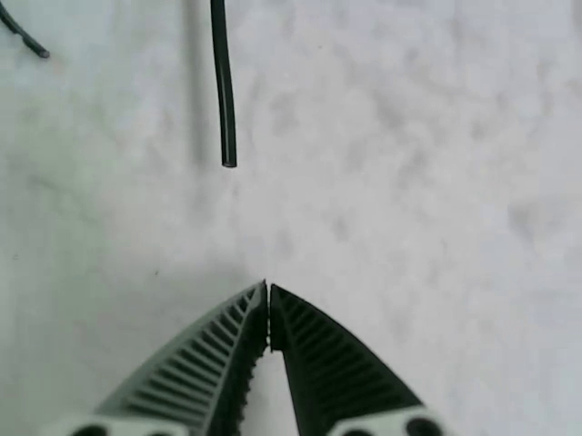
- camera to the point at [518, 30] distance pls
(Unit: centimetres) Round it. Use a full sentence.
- Relative to the camera, the point at [518, 30] sits at a depth of 14 cm.
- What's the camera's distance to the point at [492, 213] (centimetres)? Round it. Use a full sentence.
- By my estimate, the point at [492, 213] is 14 cm from the camera.
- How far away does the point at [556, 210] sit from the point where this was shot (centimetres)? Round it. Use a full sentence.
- Seen from the camera, the point at [556, 210] lies at a depth of 13 cm.
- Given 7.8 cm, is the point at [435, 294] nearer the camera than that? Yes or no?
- No.
